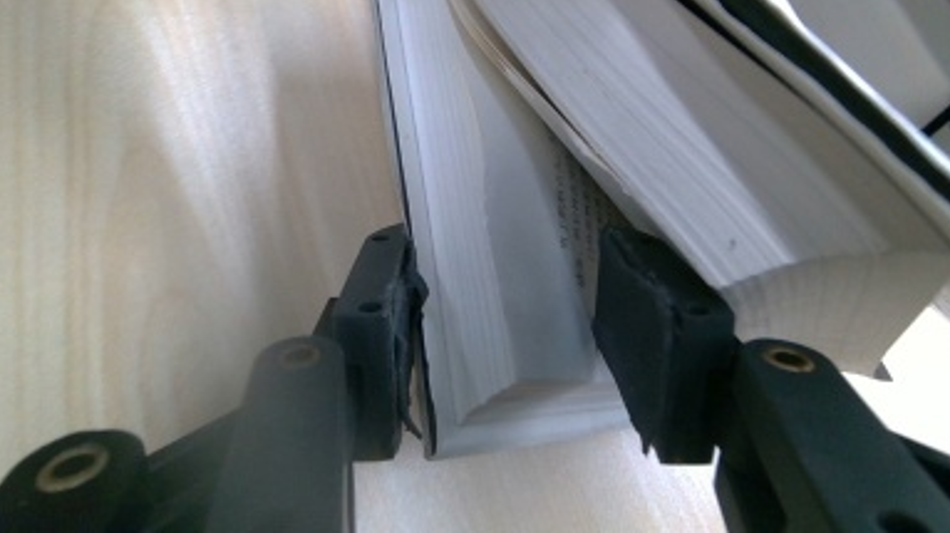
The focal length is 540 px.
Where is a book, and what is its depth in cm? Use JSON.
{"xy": [571, 58], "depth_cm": 9.4}
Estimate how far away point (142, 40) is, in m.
0.14
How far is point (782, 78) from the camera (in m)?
0.08
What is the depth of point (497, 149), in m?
0.10
